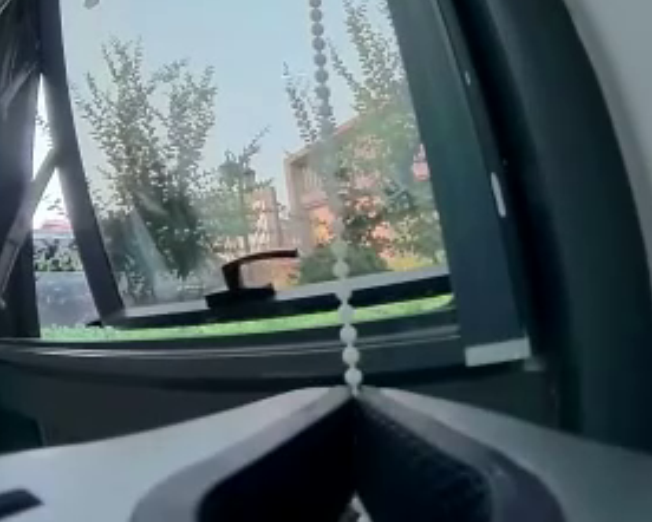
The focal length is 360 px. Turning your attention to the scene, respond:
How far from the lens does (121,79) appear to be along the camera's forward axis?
20.72 inches

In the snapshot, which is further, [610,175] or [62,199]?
[62,199]

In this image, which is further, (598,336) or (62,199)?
(62,199)

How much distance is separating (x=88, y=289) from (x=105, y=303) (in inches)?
1.64

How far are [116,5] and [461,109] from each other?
2.205 feet

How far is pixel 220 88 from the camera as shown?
1.536 ft

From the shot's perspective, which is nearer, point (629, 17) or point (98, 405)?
point (629, 17)

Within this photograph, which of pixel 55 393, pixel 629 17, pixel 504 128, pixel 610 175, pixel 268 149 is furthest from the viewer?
pixel 268 149

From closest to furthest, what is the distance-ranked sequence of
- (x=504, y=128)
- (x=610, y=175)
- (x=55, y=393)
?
(x=610, y=175)
(x=504, y=128)
(x=55, y=393)

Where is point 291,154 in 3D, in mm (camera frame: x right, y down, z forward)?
(-47, -140, 456)

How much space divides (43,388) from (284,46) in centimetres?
52.1

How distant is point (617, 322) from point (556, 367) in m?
0.055

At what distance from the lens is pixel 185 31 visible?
0.465 meters

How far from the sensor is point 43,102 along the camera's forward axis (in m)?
0.560

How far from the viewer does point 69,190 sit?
601 mm

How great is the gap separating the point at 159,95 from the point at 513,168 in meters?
0.546

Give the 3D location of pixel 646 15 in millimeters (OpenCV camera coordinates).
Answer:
(97, -72, 67)

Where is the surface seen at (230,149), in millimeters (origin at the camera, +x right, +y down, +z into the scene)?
(-139, -156, 486)

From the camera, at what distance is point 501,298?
16.4 cm

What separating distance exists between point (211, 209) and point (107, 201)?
0.245 metres

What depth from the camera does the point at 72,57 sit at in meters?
0.557

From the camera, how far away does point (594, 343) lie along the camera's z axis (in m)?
0.117

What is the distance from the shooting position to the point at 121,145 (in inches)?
21.93
